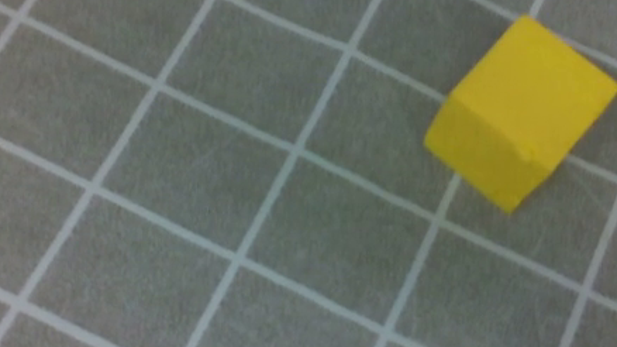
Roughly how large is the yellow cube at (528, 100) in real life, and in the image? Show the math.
Physical size ≈ 4.9 cm
Opposite edges: (464, 178), (571, 48)
Size in the image = sqrt((571 - 464)^2 + (178 - 48)^2) = 168 px
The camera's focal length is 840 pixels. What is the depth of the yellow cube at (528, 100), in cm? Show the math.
Depth = focal length * physical size / size in the image = 840 * 4.9 / 168 = 24.5 cm
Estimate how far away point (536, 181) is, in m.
0.236
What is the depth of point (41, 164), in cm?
25.3
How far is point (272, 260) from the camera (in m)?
0.250
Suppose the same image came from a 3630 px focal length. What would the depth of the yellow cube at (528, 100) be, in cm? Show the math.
Depth = focal length * physical size / size in the image = 3630 * 4.9 / 168 = 105.9 cm
